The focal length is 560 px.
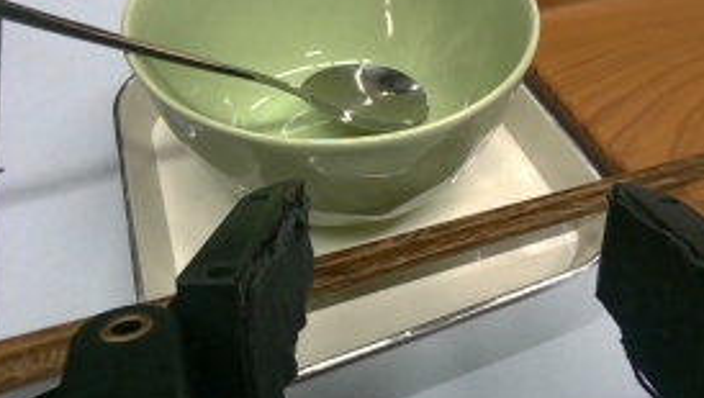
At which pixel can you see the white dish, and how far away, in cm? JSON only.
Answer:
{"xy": [152, 204], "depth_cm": 19.8}

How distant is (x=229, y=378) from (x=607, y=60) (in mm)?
233

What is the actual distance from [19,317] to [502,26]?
17.8 centimetres

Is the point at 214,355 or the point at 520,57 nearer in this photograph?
the point at 214,355

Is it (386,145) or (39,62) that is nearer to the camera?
(386,145)

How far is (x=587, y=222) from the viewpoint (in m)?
0.186

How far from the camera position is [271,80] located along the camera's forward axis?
0.186 m

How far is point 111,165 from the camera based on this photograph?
22.2 cm

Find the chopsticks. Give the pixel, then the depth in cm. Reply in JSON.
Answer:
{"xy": [466, 229], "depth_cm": 16.7}

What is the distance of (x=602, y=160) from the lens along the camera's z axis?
19.9cm

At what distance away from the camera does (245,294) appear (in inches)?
2.86

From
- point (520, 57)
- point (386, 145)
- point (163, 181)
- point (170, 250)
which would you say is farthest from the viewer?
point (163, 181)

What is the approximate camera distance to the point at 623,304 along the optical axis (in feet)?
0.290

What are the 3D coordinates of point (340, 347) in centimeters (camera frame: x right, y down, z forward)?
(-0.3, 4.5, 16.7)

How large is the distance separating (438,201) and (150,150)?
0.110 meters

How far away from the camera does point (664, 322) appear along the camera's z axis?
77mm

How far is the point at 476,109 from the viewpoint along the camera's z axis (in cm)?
13.5

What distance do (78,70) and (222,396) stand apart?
0.227 metres

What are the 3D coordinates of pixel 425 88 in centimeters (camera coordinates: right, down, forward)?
(2.9, -4.4, 22.0)
